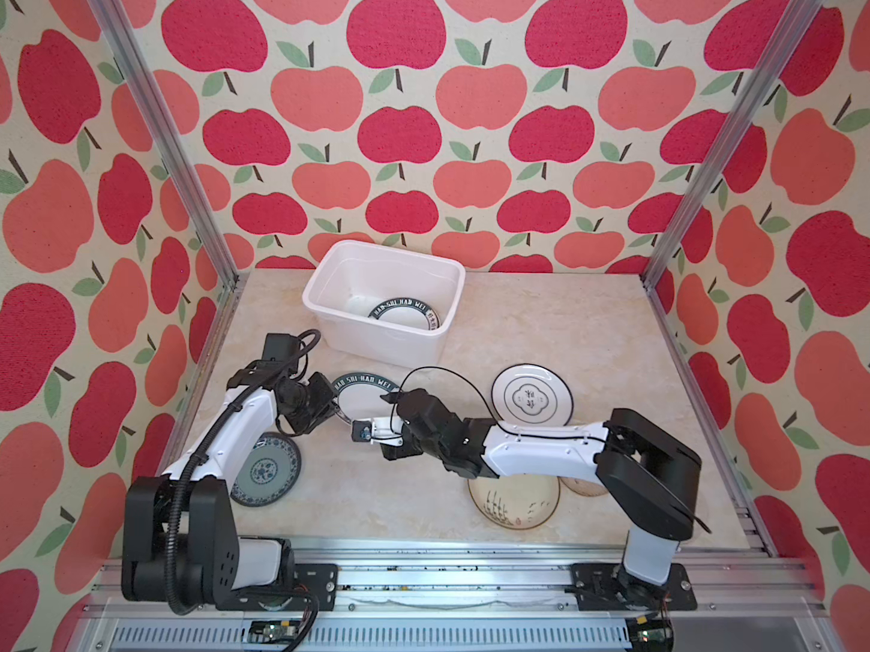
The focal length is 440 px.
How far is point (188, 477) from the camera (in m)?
0.447
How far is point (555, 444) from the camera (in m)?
0.542
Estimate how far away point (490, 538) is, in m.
0.808
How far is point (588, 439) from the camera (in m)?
0.515
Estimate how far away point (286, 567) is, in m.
0.668
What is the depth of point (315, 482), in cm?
88.0
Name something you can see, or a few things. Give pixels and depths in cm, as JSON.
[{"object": "white plate with black ring", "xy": [524, 394], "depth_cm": 99.3}, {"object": "aluminium front rail frame", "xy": [400, 597], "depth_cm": 75.1}, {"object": "cream plate with plant drawing", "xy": [515, 503], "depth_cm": 83.8}, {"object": "white plastic bin", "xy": [345, 280], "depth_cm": 108.7}]
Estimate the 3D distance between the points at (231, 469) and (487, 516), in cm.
49.9
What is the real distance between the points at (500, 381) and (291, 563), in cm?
55.5
